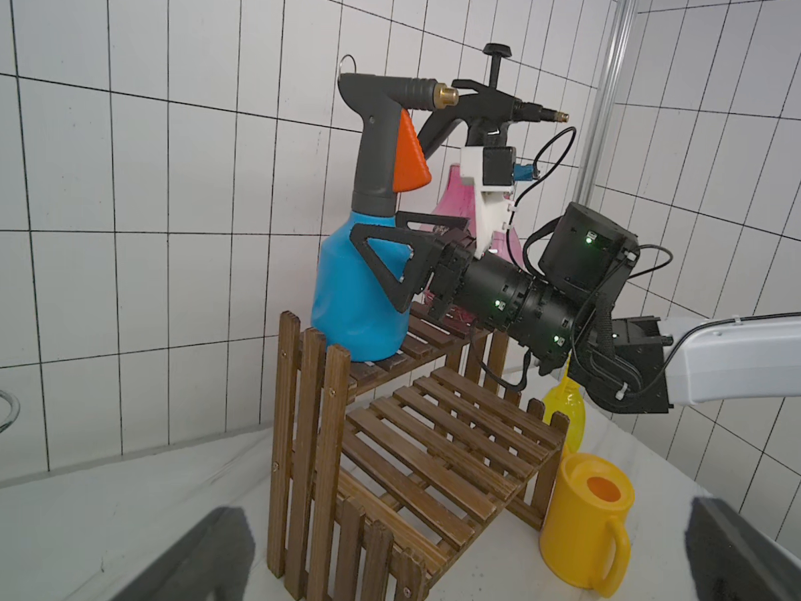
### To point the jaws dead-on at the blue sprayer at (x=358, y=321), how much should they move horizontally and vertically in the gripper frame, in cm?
8.0cm left / 13.4cm down

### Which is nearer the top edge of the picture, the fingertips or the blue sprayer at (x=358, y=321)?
the blue sprayer at (x=358, y=321)

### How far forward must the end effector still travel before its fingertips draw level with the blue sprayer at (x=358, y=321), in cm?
27.4cm

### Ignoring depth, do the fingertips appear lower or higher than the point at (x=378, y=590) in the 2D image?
higher

